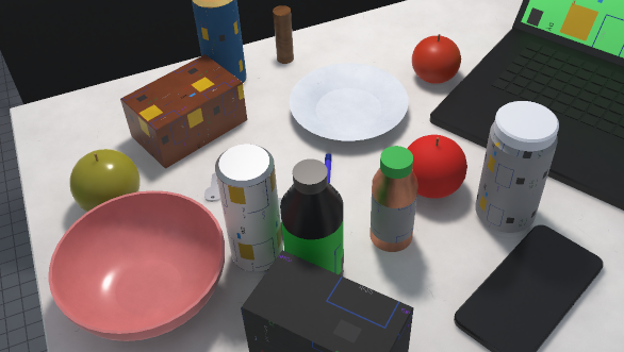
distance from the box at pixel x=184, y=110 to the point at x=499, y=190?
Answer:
35.1 centimetres
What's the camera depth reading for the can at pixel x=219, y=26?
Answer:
81.7 centimetres
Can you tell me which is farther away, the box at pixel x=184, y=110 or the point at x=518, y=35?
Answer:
the point at x=518, y=35
